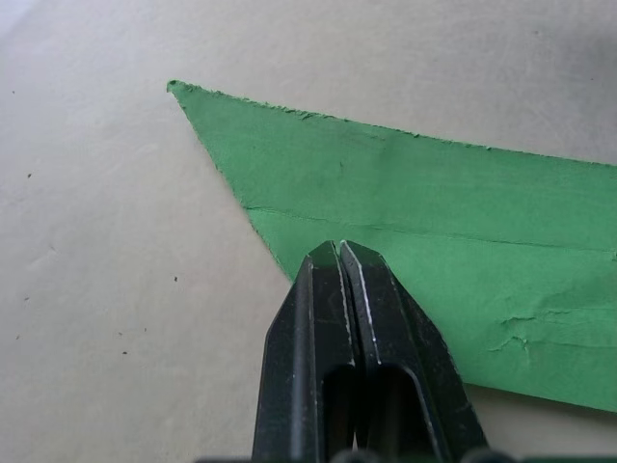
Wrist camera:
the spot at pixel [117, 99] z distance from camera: 0.134 m
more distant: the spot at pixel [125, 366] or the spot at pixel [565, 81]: the spot at pixel [565, 81]
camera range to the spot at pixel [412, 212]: 0.110 m
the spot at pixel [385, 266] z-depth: 0.083 m
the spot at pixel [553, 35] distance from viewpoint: 0.151 m
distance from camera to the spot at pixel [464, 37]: 0.151 m
